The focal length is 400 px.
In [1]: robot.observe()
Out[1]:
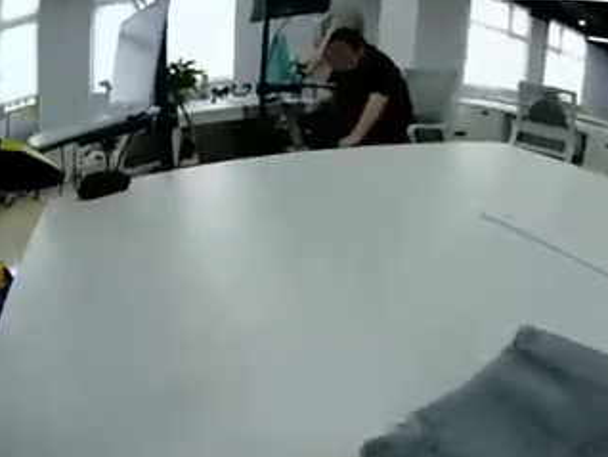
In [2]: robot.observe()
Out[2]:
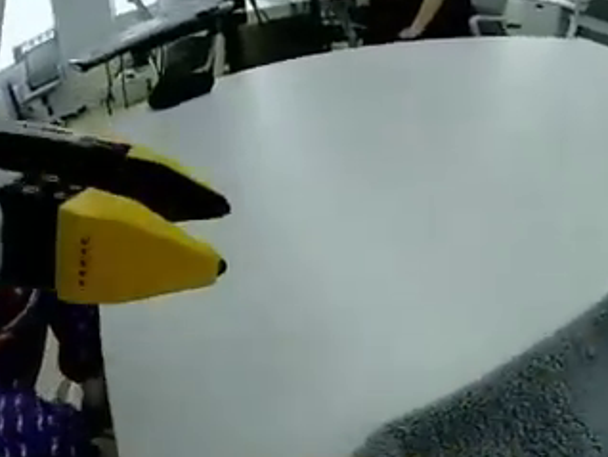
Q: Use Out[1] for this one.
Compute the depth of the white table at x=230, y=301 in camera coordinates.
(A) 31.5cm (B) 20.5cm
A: (A) 31.5cm
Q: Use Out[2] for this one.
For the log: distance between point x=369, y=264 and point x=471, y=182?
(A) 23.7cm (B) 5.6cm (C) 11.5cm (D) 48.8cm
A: (C) 11.5cm
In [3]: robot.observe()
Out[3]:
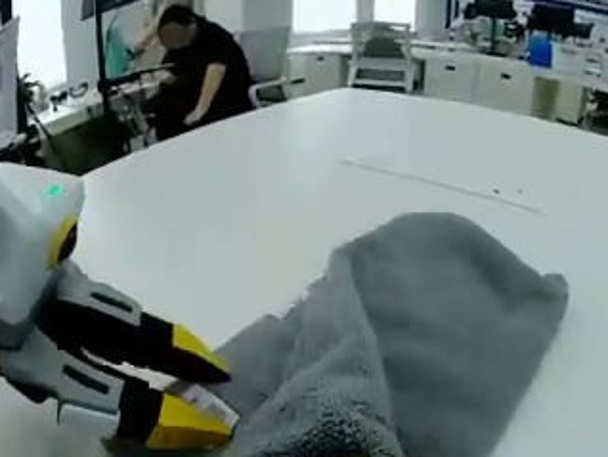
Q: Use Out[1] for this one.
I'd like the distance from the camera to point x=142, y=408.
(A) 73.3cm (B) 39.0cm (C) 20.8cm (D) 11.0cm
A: (C) 20.8cm
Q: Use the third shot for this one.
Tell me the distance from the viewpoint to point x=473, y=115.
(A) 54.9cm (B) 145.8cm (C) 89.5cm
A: (C) 89.5cm
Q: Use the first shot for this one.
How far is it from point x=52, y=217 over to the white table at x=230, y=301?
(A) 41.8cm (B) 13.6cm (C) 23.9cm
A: (A) 41.8cm
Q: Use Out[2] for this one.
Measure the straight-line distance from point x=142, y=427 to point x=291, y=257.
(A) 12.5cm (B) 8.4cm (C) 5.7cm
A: (A) 12.5cm
